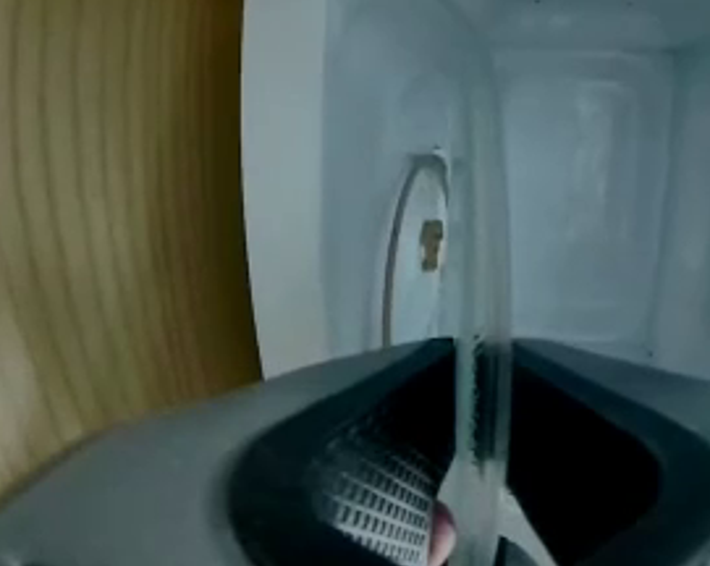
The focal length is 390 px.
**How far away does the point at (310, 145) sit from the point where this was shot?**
4 inches or so.

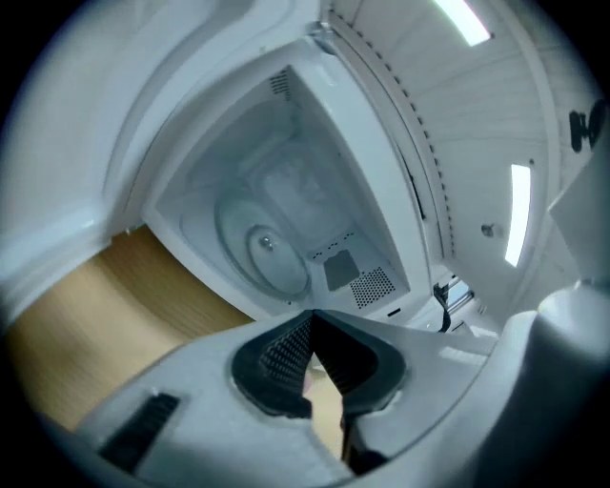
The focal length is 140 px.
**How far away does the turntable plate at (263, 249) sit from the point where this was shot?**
10 inches or so.

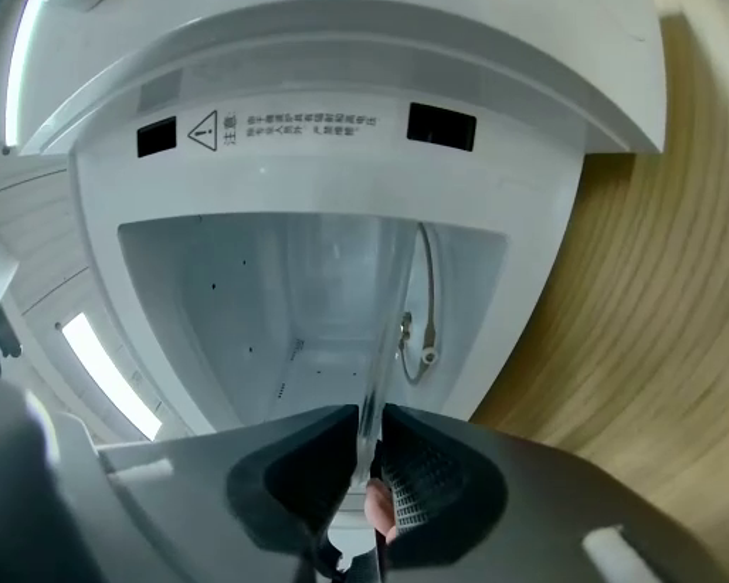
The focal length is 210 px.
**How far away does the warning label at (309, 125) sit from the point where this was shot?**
2 inches or so.

